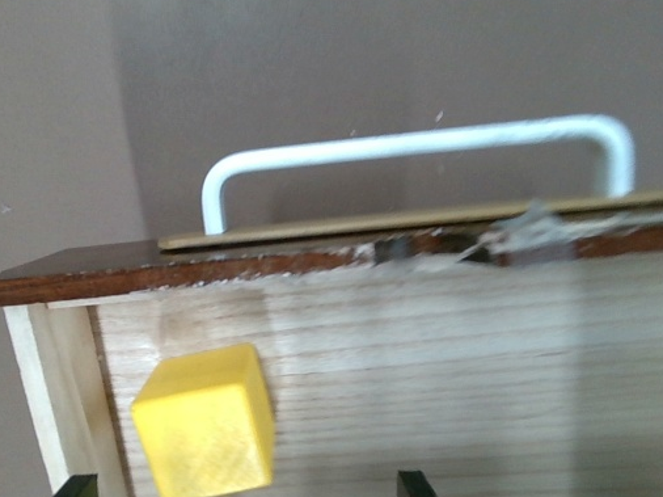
- Test item: indicate whether the white handle is located left or right of the gripper. Tell me briefly.
- Right, judging by the image.
- Find the gripper displacement, left-right and up-down in the camera view, that aligns it with the yellow block. Tell me briefly.
- Shift it 0.8 in to the left and 0.4 in up.
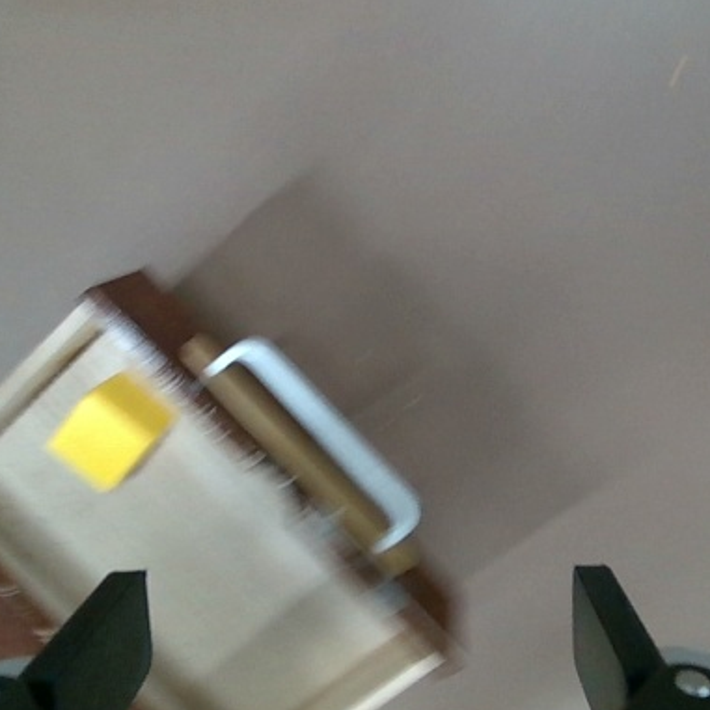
- Test item: indicate whether the handle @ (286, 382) is located left or right of the gripper. Tell me briefly.
- Left, judging by the image.
